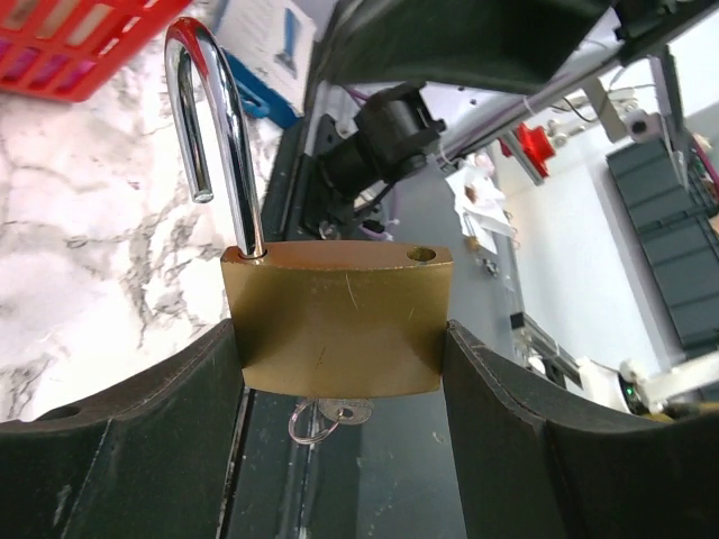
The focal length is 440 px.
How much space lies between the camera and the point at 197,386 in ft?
0.326

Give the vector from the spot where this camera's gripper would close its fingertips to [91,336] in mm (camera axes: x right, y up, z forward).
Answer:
(-164, -20, 125)

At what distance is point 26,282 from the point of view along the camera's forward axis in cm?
25.8

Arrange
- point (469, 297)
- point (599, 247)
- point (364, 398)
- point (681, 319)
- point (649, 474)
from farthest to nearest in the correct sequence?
point (599, 247) > point (681, 319) > point (469, 297) > point (364, 398) > point (649, 474)

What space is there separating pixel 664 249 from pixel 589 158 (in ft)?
2.212

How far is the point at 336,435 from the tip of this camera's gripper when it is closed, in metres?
0.278

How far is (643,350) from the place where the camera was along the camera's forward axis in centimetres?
212.5

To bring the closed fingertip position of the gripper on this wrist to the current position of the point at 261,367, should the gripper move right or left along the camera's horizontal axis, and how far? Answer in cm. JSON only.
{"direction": "left", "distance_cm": 2.6}

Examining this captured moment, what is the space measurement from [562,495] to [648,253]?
2.573 meters

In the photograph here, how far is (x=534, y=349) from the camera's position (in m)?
0.830

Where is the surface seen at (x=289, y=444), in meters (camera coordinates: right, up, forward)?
(-0.060, -0.138, 0.357)

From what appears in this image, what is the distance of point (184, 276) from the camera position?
34.0 centimetres

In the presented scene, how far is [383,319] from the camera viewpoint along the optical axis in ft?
0.426

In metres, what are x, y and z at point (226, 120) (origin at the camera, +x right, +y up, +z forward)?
(-0.034, 0.039, 0.110)

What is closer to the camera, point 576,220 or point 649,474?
point 649,474

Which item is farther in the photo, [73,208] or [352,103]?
[352,103]

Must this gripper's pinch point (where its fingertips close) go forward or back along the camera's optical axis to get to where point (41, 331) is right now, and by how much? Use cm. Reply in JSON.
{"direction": "forward", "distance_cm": 10.5}

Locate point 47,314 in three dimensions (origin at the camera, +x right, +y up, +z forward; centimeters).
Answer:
(-18.8, -2.4, 26.0)

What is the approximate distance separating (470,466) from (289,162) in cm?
43.4

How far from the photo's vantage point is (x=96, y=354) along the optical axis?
0.272 m

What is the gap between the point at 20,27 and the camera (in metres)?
0.235

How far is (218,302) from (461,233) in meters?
0.537

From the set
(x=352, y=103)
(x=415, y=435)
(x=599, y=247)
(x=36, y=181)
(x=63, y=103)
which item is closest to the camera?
(x=36, y=181)

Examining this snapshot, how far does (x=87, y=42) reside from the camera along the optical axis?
0.258 metres

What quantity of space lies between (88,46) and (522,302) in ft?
2.761

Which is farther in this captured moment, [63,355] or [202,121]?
[202,121]

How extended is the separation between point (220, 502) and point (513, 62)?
0.144m
